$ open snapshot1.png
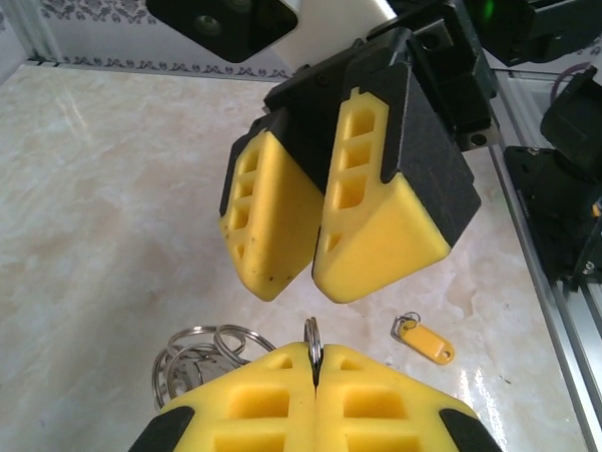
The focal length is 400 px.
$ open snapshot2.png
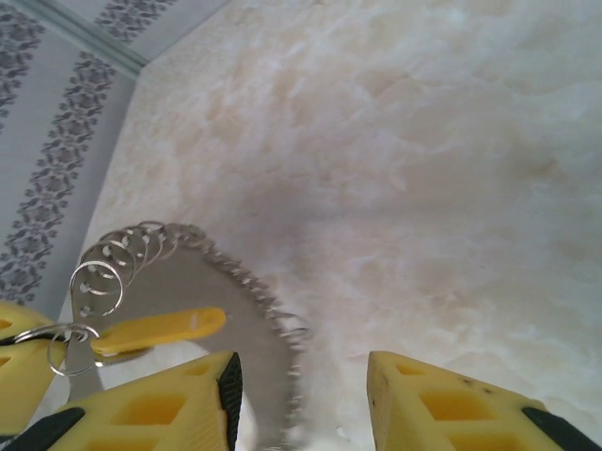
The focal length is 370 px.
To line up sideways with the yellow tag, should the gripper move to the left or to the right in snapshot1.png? Right
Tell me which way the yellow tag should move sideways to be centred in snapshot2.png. Right
